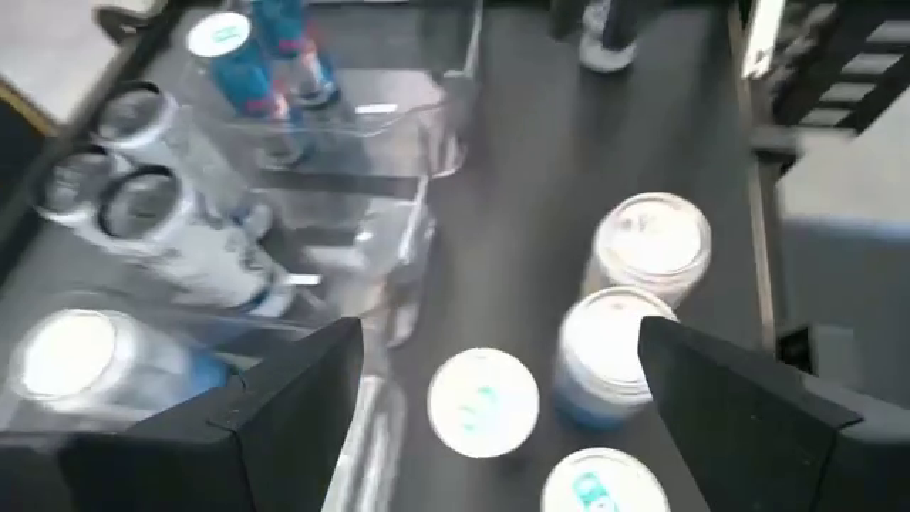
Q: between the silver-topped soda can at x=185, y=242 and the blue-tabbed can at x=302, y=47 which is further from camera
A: I think the blue-tabbed can.
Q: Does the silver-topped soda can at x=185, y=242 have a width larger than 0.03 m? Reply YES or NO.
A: YES
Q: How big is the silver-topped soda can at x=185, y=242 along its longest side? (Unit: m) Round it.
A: I make the silver-topped soda can at x=185, y=242 about 0.16 m.
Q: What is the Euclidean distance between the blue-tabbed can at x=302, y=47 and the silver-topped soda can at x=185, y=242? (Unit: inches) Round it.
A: They're about 11 in apart.
